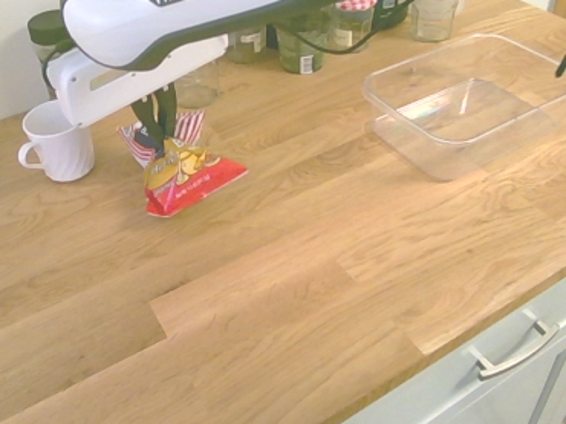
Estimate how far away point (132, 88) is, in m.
0.647
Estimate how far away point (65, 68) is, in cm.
59.4
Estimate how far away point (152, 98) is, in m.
0.683
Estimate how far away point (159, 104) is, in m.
0.698
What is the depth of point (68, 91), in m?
0.601
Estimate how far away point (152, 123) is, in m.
0.704
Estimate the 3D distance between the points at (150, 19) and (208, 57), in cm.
27.1
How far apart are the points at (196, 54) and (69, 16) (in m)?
0.240
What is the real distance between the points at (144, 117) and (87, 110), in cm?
8.0
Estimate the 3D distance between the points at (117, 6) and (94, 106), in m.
0.225
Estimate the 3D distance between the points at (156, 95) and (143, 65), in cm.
23.4
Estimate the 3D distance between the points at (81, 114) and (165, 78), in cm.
10.1
